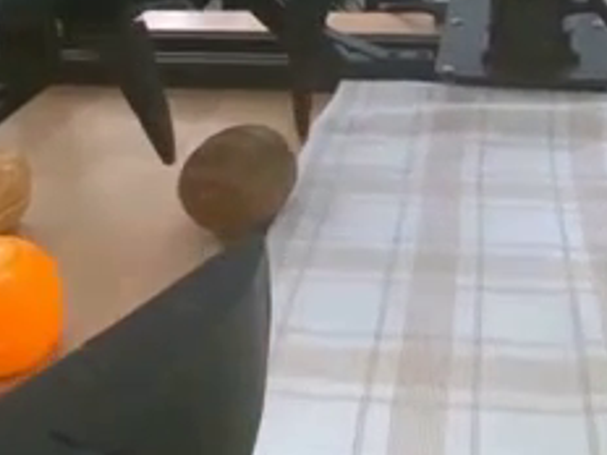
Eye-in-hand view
### How far away does the surface at (71, 380) sit from the point where this was shot? In centimetres, please. Round it. Answer in JSON.
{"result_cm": 7}

### For this image, determine the depth of the surface at (134, 411). In centimetres, please. Round it. Answer in JSON.
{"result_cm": 7}

### distance camera the surface at (40, 84)
In centimetres, please. Round it. Answer in JSON.
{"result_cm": 63}

### In this photo, does the surface at (600, 98) lie less than 67 centimeters from the point the shot was taken from? Answer in JSON.
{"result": true}

